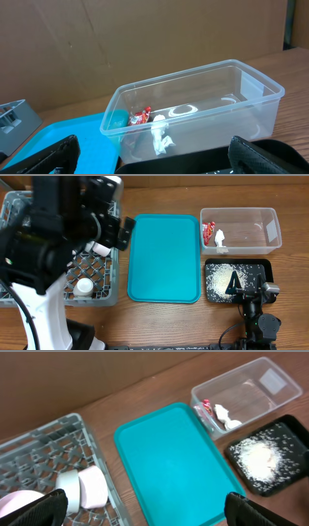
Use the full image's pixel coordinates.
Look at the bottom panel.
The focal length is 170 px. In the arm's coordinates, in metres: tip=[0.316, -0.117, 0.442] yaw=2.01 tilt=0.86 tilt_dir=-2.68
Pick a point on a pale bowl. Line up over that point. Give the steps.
Pale bowl: pixel (94, 486)
Going straight down, the gripper lands at: (148, 509)
Error right in the picture ≈ -0.139 m
Error up in the picture ≈ 0.050 m
Picture right, in the arm's axes = (cos(yaw), sin(yaw)) = (cos(2.01), sin(2.01)) = (-0.425, 0.905)
Picture up, in the arm's axes = (-sin(yaw), cos(yaw)) = (-0.905, -0.425)
Move = error right × picture right + error up × picture up = -0.139 × (-0.425, 0.905) + 0.050 × (-0.905, -0.425) = (0.014, -0.147) m
New position = tip + move = (0.316, -0.117) + (0.014, -0.147) = (0.330, -0.264) m
Length of the move = √(0.014² + (-0.147)²) = 0.148 m
Lined up before moving (within 0.02 m)? 0.148 ≥ 0.02, so no
